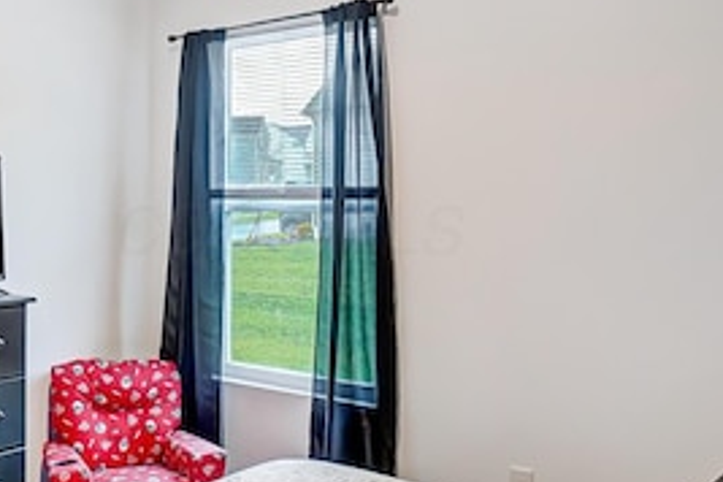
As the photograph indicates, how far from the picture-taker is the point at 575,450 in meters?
2.66

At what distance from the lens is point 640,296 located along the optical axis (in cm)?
255

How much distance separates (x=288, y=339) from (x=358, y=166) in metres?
0.84

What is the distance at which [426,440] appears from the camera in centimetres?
295

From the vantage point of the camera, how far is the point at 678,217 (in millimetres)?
2482

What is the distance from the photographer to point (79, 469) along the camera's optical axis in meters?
2.73

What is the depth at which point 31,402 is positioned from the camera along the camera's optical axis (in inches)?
125

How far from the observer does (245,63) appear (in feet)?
11.3

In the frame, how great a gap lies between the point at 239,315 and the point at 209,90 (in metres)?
1.02

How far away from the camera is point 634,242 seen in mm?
2550

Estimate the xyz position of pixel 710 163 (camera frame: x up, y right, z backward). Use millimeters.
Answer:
(234, 1033, -2436)

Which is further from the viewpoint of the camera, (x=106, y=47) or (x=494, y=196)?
(x=106, y=47)

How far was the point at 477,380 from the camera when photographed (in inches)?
112

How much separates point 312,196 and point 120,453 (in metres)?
1.31

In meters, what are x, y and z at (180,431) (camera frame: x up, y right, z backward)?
(-0.82, -0.79, -3.29)

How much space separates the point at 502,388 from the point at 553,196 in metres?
0.69

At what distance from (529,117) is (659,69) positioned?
429 millimetres

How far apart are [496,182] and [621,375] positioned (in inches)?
29.8

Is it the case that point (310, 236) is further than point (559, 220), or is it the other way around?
point (310, 236)

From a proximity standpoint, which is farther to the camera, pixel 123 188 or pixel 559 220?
pixel 123 188

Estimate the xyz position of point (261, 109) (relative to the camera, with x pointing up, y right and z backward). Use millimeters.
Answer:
(580, -454, -3373)
